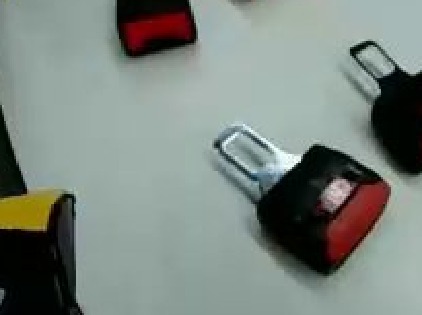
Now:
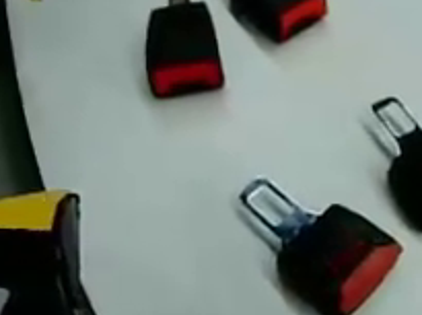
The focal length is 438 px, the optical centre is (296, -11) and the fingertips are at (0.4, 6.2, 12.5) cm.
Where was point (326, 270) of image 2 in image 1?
[310, 217]
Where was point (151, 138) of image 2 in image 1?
[123, 96]
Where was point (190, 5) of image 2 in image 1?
out of view
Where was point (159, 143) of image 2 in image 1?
[131, 99]
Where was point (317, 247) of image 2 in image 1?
[299, 193]
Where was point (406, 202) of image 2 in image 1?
[391, 144]
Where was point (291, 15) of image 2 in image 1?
out of view
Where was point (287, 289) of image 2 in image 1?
[268, 240]
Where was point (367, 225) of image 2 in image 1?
[351, 164]
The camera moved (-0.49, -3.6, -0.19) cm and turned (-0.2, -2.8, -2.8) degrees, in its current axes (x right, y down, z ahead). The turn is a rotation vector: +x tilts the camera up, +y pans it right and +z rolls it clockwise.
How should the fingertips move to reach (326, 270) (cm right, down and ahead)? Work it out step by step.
Same point in image 1: (310, 217)
Lens distortion: too large to triangulate
Depth by eye: about 17.8 cm
Right of the camera: about 1.4 cm
Down from the camera: about 13.5 cm
From the fingertips = (right, down, depth) - fingertips = (1.4, 13.5, 17.8) - (0.4, 6.2, 12.5) = (1.0, 7.3, 5.3) cm
Would closing now pinch that exact spot? no
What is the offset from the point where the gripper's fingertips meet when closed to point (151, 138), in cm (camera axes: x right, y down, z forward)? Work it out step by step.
Same point in image 1: (123, 96)
Lens distortion: too large to triangulate
Depth by eye: about 26.0 cm
Right of the camera: about -9.4 cm
Down from the camera: about 9.7 cm
From the fingertips = (right, down, depth) - fingertips = (-9.4, 9.7, 26.0) - (0.4, 6.2, 12.5) = (-9.8, 3.5, 13.5) cm
Would closing now pinch that exact spot? no
